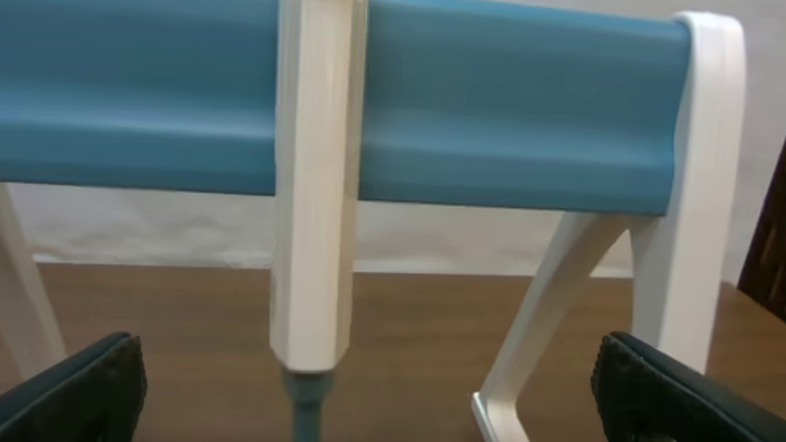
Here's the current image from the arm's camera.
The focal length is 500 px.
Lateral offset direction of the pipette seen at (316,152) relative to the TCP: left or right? Left for the pipette seen at (316,152).
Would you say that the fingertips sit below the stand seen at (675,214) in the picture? Yes.
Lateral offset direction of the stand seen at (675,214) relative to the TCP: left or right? Right for the stand seen at (675,214).
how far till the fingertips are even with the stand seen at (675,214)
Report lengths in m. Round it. 0.08 m more.
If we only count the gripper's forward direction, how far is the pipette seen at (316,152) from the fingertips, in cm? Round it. 5 cm.
